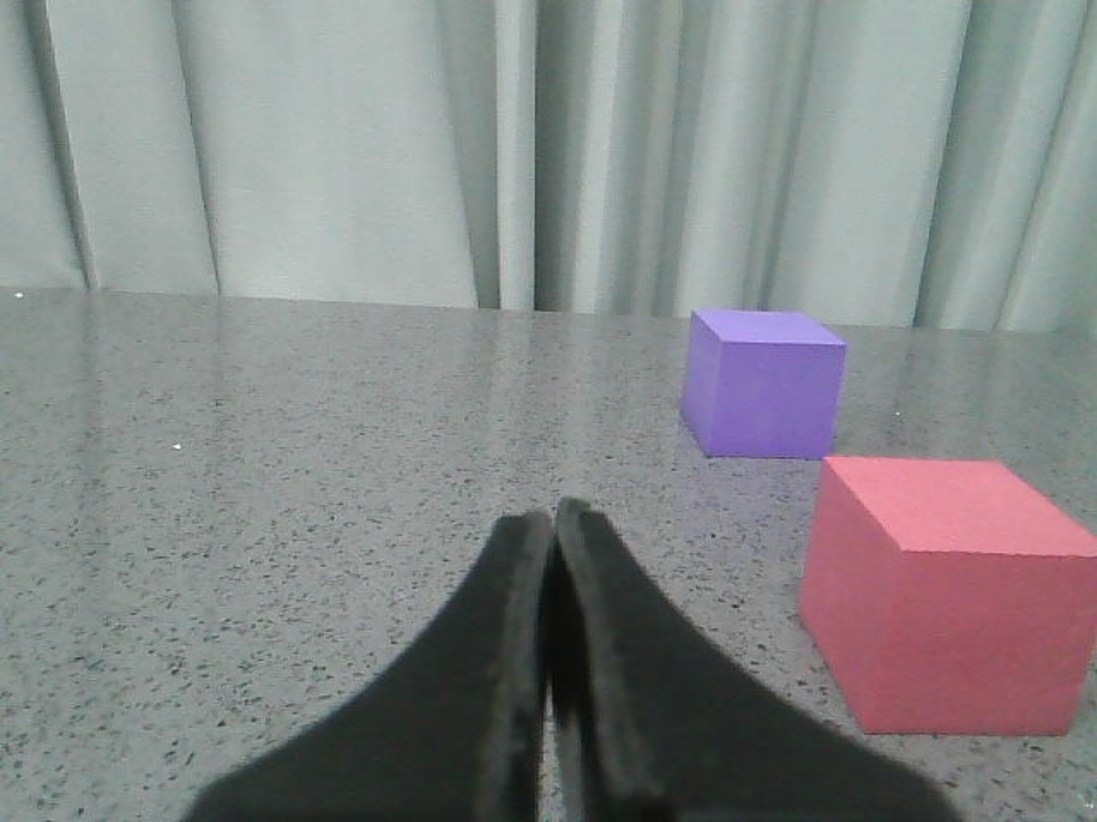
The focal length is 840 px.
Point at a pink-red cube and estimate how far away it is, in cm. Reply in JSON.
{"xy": [950, 589], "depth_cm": 22.4}
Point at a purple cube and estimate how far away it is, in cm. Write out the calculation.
Position in the image: (763, 369)
Endpoints: (685, 380), (839, 387)
Apparent size = √((839 − 685)² + (387 − 380)²) = 154 px
Actual size ≈ 7.9 cm
Distance = focal length × actual size / apparent size = 840 × 7.9 / 154 = 43.1 cm
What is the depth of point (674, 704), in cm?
7.0
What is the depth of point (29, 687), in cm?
23.6
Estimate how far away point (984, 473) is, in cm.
26.8
